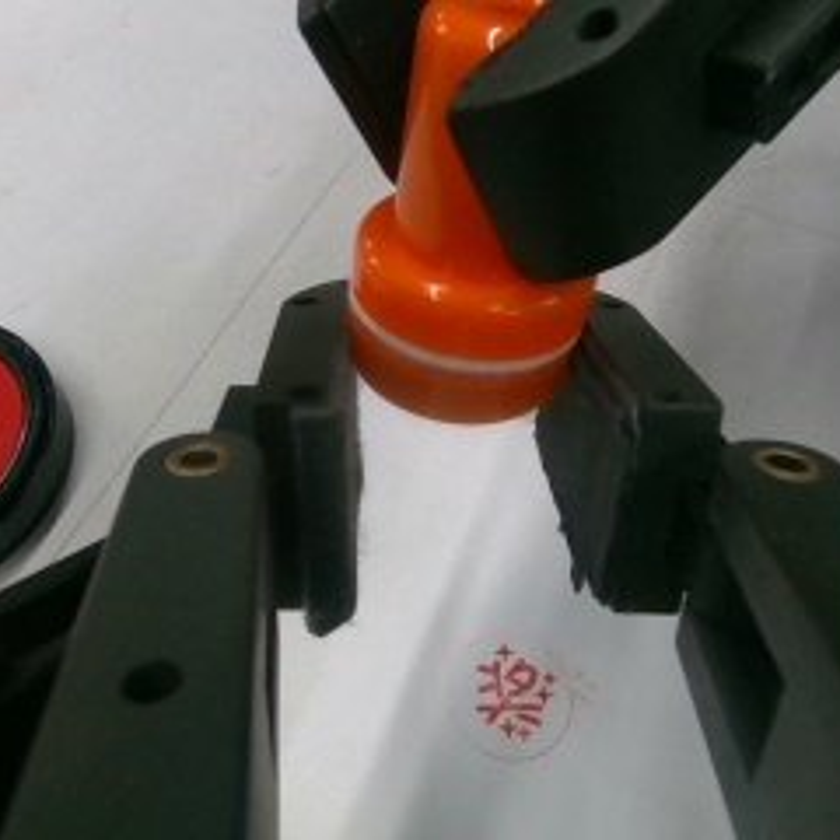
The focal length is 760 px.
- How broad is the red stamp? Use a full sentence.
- Side to side, the width of the red stamp is about 0.02 m.
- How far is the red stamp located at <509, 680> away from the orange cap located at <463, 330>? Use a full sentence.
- distance from the red stamp located at <509, 680> to the orange cap located at <463, 330> is roughly 0.09 m
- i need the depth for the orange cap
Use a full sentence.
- Along the camera's viewing axis, the orange cap is 0.08 m out.
